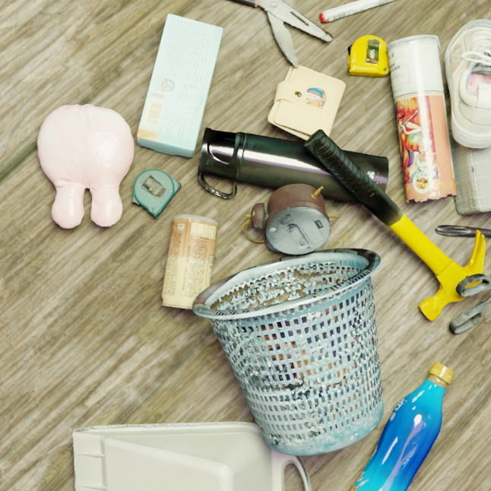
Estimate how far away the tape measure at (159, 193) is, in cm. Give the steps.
Opposite edges: (165, 172), (140, 206)
Physical span across the line of sight ≈ 5.5 cm
Span in the image = √((165 - 140)² + (206 - 172)²) = 42 px
Focal length ≈ 700 px
Depth = focal length × physical span / span in the image = 700 × 5.5 / 42 = 91.7 cm
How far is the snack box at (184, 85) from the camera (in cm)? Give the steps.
Opposite edges: (196, 20), (163, 153)
Physical span across the line of sight ≈ 17.9 cm
Span in the image = √((196 - 163)² + (153 - 20)²) = 137 px
Depth = focal length × physical span / span in the image = 700 × 17.9 / 137 = 91.5 cm
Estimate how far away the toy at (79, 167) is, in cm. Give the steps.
Opposite edges: (73, 104), (73, 228)
Physical span across the line of sight ≈ 15.7 cm
Span in the image = 228 - 104 = 124 px
Depth = focal length × physical span / span in the image = 700 × 15.7 / 124 = 88.6 cm
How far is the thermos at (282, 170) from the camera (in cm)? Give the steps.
Opposite edges: (198, 161), (386, 184)
Physical span across the line of sight ≈ 25.0 cm
Span in the image = √((386 - 198)² + (184 - 161)²) = 189 px
Depth = focal length × physical span / span in the image = 700 × 25.0 / 189 = 92.6 cm
